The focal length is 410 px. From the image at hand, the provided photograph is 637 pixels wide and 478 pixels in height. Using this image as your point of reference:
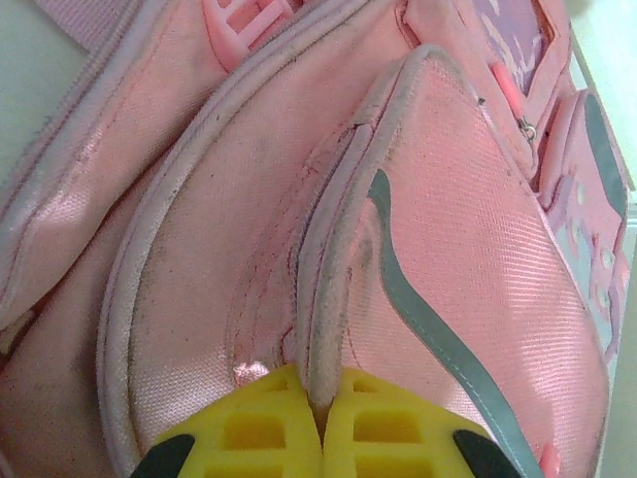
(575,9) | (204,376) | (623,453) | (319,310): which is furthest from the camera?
(623,453)

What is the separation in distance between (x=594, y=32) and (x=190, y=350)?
0.542 meters

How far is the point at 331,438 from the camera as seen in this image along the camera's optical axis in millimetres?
62

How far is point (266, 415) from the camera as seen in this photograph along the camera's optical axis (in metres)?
0.071

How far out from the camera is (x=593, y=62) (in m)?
0.476

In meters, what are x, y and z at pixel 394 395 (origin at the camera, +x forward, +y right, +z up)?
(0.076, 0.014, -0.029)

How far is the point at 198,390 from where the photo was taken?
0.110m

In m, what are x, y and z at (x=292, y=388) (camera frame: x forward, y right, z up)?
(0.079, -0.005, -0.029)

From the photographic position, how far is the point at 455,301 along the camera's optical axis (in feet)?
0.502

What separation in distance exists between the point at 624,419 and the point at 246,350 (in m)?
0.689

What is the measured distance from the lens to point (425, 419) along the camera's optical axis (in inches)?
2.65

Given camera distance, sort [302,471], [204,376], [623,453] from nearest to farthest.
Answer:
[302,471] < [204,376] < [623,453]

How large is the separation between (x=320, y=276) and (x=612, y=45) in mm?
543

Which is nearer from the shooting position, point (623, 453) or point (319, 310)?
point (319, 310)

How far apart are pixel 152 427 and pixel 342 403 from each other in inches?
2.34

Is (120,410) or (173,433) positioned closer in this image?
(173,433)

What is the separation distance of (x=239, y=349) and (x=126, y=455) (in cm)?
3.7

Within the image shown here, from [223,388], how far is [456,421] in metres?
0.070

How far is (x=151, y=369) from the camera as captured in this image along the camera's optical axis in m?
0.104

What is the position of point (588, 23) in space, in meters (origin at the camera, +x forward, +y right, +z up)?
(0.438, 0.295, 0.236)

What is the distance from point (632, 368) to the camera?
598 millimetres

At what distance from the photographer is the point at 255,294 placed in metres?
0.120

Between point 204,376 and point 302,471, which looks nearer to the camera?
point 302,471
